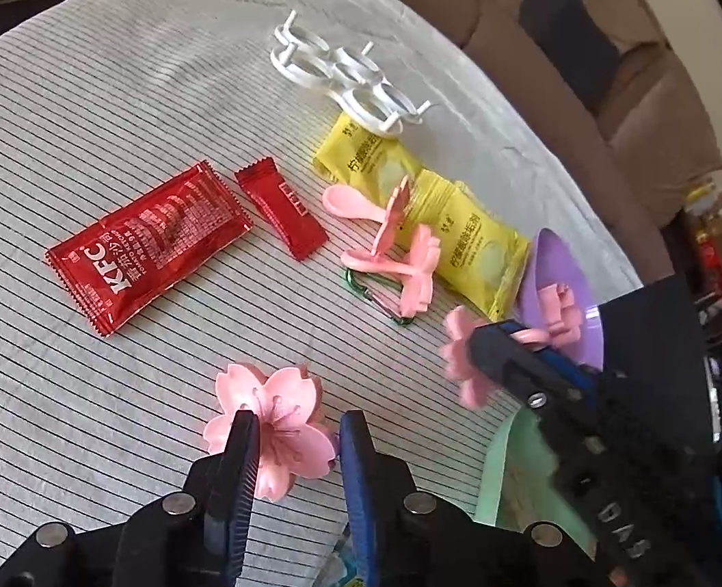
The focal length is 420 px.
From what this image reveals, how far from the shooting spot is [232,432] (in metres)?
0.098

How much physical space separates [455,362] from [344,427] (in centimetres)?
7.2

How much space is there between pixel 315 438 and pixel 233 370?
0.110ft

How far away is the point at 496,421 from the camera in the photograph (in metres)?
0.231

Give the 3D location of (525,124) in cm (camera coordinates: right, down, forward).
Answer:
(19.8, -19.7, 44.3)

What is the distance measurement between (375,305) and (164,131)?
123 millimetres

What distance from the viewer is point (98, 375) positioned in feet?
0.360

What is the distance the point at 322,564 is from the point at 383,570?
8.8cm

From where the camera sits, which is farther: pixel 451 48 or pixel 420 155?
pixel 451 48

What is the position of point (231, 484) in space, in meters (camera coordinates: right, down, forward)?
(-0.026, 0.040, 0.078)

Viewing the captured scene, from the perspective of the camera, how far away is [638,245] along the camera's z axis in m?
1.087

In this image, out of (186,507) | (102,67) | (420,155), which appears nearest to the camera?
(186,507)

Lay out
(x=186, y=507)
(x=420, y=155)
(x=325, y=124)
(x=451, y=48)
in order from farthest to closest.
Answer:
(x=451, y=48), (x=420, y=155), (x=325, y=124), (x=186, y=507)

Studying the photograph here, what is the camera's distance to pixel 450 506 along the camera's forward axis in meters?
0.079

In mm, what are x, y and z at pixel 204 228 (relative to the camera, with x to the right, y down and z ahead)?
(-57, -25, 146)

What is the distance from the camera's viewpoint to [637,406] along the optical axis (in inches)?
5.71

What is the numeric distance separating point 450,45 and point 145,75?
0.344 meters

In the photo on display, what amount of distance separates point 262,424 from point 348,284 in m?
0.087

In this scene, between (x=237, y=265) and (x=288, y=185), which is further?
(x=288, y=185)

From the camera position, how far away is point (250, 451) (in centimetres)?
9.5

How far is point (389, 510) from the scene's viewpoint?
0.078 meters

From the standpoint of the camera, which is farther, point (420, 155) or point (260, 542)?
point (420, 155)

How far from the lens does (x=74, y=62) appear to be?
13.6cm
